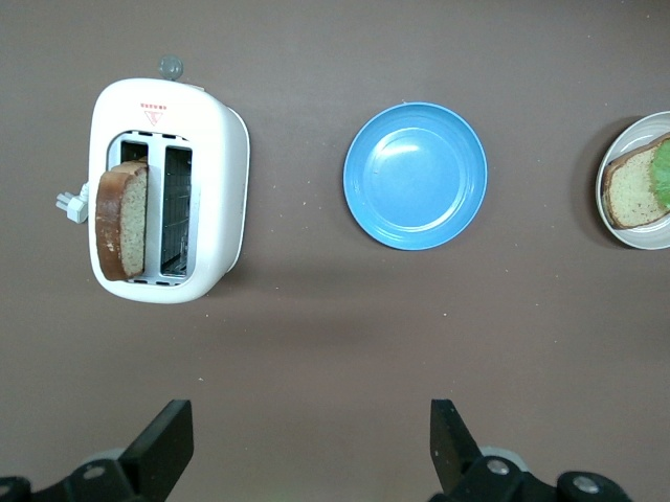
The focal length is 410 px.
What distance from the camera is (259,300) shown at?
592mm

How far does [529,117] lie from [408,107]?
183mm

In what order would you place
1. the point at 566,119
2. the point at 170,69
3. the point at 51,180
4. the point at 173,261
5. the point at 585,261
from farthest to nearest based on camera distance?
the point at 585,261, the point at 566,119, the point at 51,180, the point at 173,261, the point at 170,69

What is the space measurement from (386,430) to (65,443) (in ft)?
1.619

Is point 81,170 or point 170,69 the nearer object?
point 170,69

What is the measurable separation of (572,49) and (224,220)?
52.9 cm

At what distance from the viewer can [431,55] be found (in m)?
0.546

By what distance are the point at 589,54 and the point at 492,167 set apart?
204 mm

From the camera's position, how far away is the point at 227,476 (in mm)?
643

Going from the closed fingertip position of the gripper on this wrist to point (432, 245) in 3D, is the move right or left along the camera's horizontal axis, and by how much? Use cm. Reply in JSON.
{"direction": "right", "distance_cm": 14.2}

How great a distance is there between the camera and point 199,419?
62.0 centimetres

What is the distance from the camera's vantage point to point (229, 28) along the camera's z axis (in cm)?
51.8

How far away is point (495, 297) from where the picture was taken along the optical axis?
62.3cm

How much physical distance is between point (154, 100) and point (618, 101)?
617 mm

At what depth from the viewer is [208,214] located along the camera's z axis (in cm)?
40.3

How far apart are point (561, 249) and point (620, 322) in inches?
6.58

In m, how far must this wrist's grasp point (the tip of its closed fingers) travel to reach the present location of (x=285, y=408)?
0.502

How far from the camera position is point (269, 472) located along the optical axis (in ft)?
2.124

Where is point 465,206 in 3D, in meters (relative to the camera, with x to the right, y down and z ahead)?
(0.179, -0.069, 0.573)

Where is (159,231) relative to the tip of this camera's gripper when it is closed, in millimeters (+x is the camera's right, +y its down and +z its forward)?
(-170, -86, 241)

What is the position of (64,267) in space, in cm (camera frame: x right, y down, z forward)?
(-38.1, 1.6, 55.8)

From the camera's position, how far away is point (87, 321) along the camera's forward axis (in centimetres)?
57.6

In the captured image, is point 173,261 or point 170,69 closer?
point 170,69

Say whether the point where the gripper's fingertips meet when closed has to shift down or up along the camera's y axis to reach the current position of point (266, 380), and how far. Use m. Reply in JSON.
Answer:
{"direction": "down", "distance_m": 0.128}

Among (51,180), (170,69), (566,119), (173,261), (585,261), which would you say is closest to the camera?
(170,69)

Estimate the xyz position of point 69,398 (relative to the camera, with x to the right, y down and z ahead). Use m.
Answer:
(-0.400, 0.213, 0.596)
